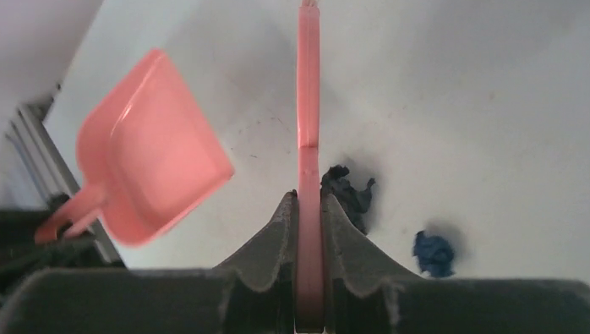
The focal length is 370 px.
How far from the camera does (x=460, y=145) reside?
0.985ft

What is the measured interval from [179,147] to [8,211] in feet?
0.527

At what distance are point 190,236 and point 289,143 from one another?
0.588 feet

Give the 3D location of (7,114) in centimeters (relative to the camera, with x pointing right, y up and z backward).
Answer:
(-52.1, 9.5, -68.2)

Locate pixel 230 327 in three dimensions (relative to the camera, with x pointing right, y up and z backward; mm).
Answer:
(-5, -14, -31)

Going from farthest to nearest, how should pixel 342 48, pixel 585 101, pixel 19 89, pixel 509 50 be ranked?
pixel 19 89 > pixel 342 48 > pixel 509 50 > pixel 585 101

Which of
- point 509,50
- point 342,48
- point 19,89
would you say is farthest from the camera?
point 19,89

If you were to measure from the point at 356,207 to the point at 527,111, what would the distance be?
0.161 meters

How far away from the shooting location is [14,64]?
62.6 centimetres

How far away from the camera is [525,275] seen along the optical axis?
0.901 feet

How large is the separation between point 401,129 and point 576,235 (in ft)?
0.512

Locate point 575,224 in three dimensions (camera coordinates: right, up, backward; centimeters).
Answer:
(20.8, -4.3, -25.8)

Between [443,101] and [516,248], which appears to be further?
[443,101]

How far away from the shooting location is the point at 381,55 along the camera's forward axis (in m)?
0.336

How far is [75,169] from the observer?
1.937 feet

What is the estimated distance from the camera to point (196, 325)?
0.031 metres

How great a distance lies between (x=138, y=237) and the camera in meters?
0.318

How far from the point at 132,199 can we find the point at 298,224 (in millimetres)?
282

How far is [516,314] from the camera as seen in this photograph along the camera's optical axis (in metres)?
0.030

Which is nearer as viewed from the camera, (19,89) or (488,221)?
(488,221)

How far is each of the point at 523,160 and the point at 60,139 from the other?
0.659m

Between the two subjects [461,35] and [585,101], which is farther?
[461,35]

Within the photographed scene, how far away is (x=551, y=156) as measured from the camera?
0.266 meters
